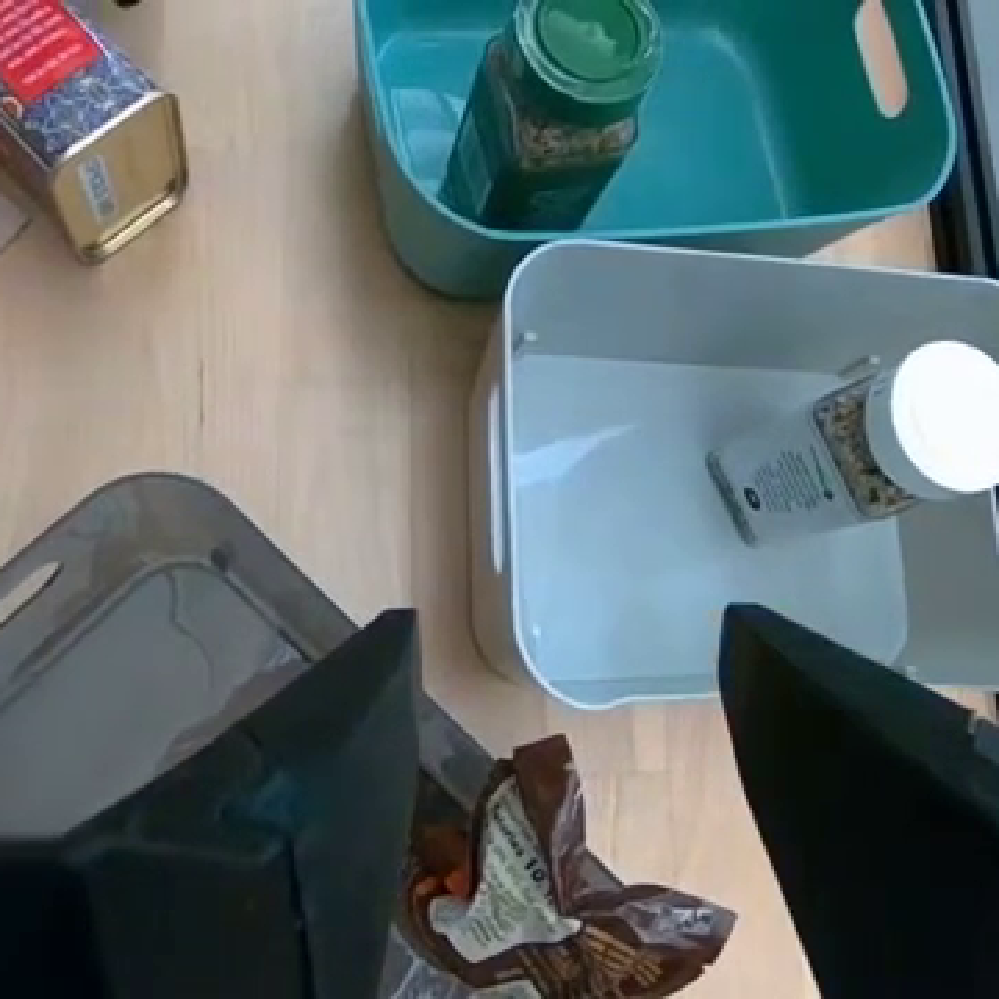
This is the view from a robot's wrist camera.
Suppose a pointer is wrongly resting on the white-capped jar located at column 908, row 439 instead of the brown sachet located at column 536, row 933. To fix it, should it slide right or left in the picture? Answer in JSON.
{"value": "left"}
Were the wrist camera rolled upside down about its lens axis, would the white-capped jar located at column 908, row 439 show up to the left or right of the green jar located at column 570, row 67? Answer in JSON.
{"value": "left"}
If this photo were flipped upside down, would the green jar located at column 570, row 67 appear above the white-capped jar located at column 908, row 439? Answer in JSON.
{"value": "no"}
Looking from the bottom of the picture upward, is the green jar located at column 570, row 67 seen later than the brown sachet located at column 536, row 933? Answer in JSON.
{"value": "yes"}
